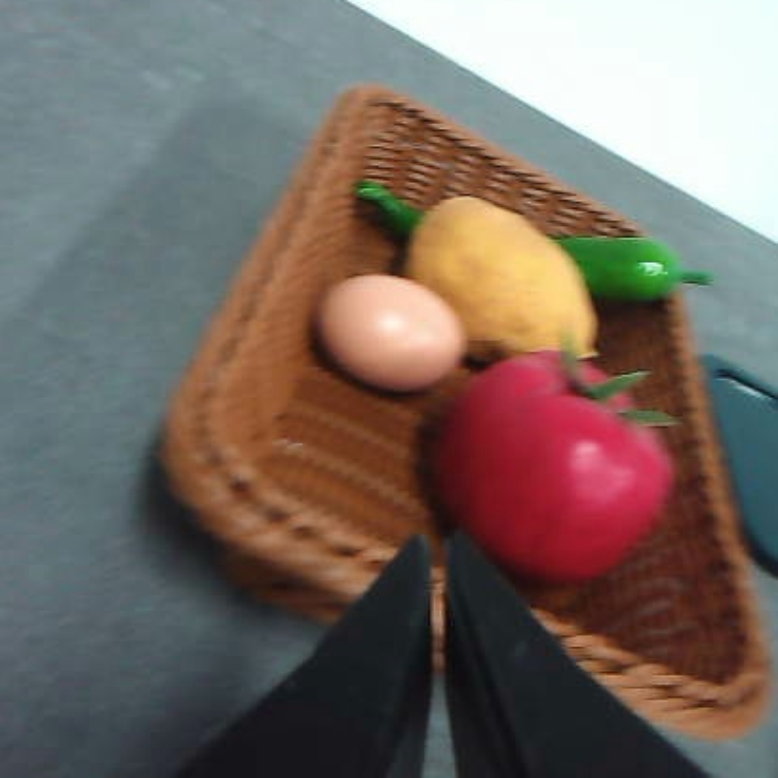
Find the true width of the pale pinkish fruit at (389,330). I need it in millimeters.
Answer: 61
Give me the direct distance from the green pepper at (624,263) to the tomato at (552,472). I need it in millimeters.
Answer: 180
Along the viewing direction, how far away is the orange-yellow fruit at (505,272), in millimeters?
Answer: 359
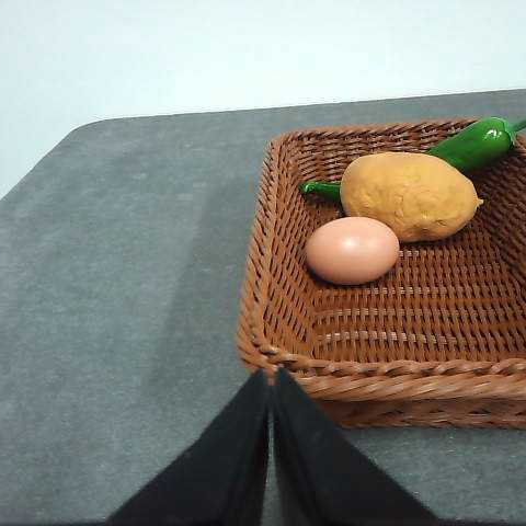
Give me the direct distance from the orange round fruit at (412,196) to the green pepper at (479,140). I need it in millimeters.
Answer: 88
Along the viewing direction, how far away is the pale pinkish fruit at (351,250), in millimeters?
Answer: 305
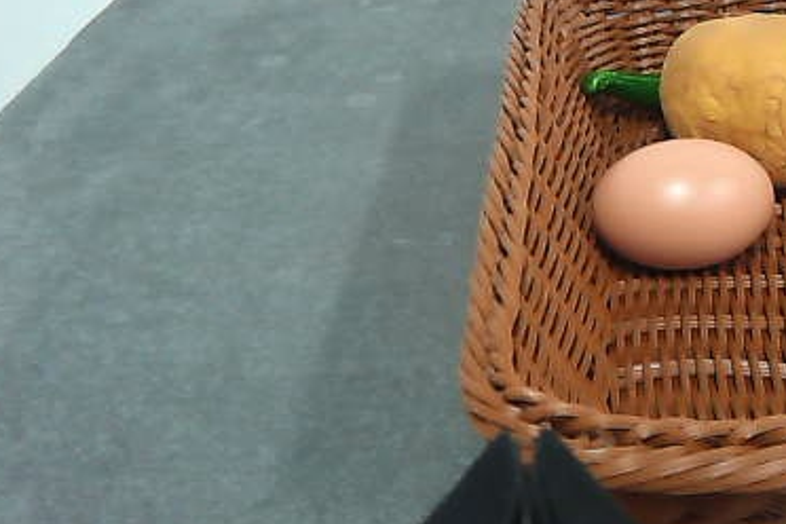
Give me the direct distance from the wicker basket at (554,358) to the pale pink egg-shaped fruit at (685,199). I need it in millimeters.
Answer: 79
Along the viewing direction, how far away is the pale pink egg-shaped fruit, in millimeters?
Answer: 305
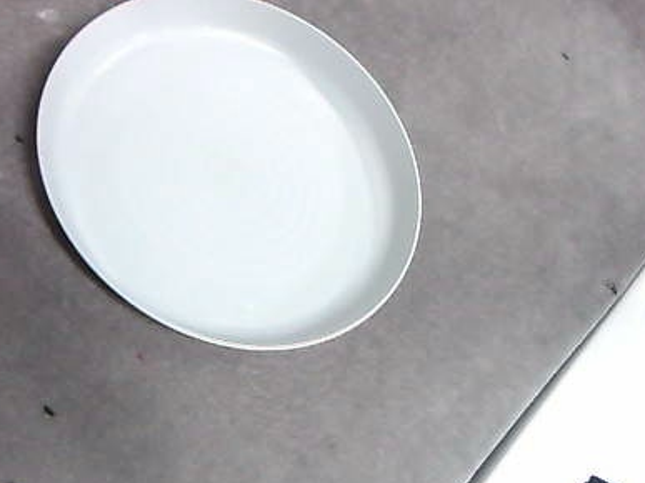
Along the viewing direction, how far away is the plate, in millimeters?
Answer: 398
